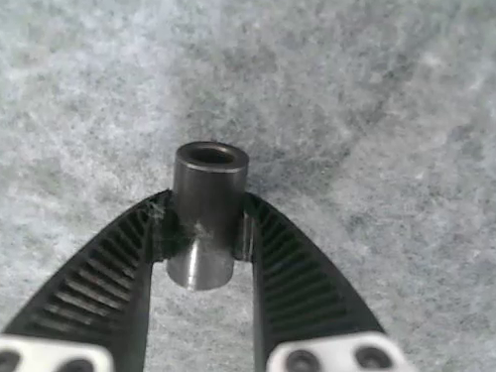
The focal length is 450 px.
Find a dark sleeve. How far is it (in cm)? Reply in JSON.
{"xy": [207, 198], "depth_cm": 10.8}
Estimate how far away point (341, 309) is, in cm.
8.6
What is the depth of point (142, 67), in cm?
11.7
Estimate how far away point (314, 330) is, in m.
0.082
